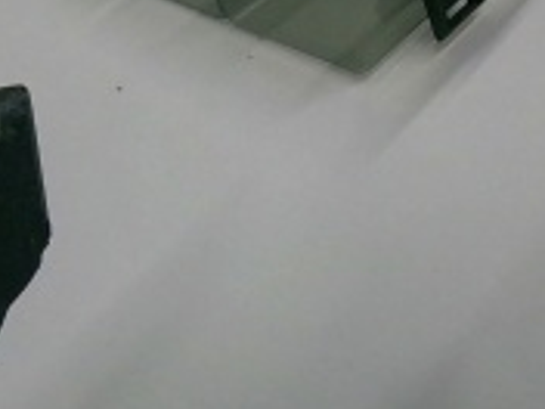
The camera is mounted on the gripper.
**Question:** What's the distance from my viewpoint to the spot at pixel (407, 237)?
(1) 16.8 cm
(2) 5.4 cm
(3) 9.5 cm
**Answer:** 1

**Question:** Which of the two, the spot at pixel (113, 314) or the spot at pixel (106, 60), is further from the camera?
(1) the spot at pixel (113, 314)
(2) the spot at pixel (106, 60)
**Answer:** 2

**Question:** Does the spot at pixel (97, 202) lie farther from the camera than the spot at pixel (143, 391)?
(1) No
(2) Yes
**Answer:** 2

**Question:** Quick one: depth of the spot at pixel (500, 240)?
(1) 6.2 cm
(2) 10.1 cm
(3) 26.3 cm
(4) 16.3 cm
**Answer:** 4

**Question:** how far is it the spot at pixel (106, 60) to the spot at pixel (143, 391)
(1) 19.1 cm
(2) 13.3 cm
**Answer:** 2

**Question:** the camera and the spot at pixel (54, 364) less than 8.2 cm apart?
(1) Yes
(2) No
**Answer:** 2

